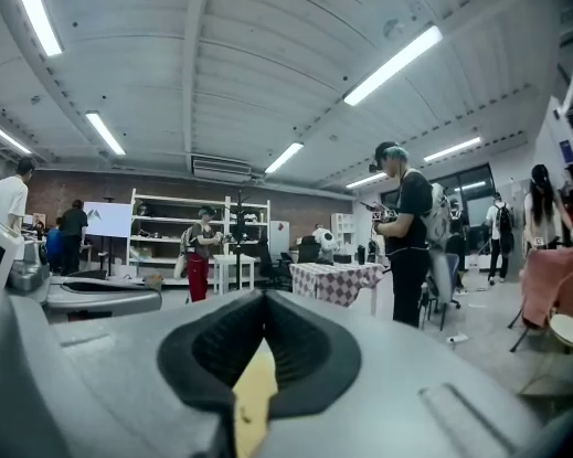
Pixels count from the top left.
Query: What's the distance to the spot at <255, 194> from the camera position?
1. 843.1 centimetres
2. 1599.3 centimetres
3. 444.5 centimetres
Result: 3.
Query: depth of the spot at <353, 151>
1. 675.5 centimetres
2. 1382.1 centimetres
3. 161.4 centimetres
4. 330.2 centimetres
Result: 4.
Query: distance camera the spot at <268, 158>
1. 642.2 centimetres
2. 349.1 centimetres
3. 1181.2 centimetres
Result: 2.
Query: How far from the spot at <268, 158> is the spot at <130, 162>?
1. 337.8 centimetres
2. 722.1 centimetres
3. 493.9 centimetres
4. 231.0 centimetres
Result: 1.
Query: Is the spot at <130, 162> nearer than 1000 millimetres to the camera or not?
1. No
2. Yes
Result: 1.
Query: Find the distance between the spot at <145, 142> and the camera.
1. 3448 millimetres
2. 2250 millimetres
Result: 2.
